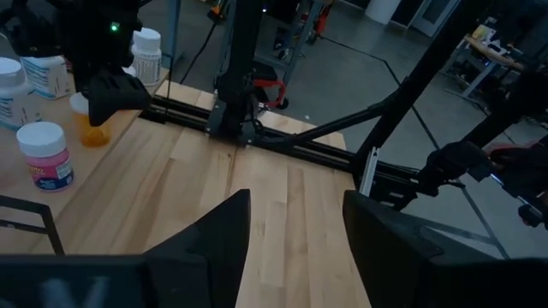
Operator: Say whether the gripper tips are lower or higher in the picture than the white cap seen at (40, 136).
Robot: lower
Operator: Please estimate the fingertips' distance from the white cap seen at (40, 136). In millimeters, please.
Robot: 310 millimetres
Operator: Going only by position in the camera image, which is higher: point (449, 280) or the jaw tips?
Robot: the jaw tips
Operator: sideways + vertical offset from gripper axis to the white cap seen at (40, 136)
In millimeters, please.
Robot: left: 254 millimetres, down: 22 millimetres
